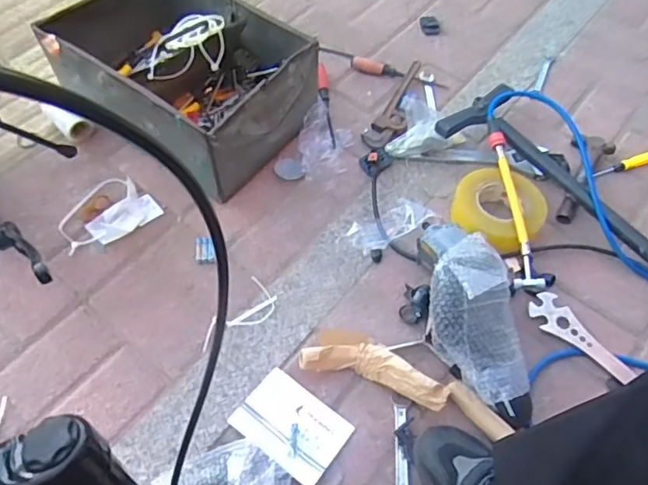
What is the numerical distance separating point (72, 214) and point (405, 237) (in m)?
0.56

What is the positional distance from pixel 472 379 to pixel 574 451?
0.829 ft

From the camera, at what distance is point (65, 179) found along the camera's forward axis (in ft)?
3.23

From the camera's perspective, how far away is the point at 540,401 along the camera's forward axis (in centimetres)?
78.6

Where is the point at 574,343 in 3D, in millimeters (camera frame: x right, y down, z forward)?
(374, 150, 824)

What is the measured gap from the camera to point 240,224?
36.76 inches

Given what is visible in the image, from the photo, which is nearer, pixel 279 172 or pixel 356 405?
pixel 356 405

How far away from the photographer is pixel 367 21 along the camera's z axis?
115.0 cm

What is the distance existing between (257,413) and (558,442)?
0.40 metres

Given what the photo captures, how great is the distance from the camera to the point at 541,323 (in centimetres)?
84.0

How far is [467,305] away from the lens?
726 mm

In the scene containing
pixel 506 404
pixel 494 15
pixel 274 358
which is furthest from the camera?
pixel 494 15

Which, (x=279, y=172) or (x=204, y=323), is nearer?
(x=204, y=323)

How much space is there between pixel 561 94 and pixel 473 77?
0.576 feet

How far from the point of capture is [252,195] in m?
0.96

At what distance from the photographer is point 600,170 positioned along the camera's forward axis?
3.322ft

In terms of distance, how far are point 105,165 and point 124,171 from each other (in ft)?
0.14

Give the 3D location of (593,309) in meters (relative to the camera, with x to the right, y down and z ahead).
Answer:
(0.422, 0.105, 0.861)

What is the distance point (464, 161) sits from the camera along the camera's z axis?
1030mm

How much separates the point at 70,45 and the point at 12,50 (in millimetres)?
345

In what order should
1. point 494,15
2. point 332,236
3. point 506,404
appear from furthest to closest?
point 494,15 > point 332,236 > point 506,404

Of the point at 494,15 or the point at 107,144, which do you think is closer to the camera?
the point at 107,144

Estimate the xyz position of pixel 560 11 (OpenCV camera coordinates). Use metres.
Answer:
(0.515, -0.504, 1.191)
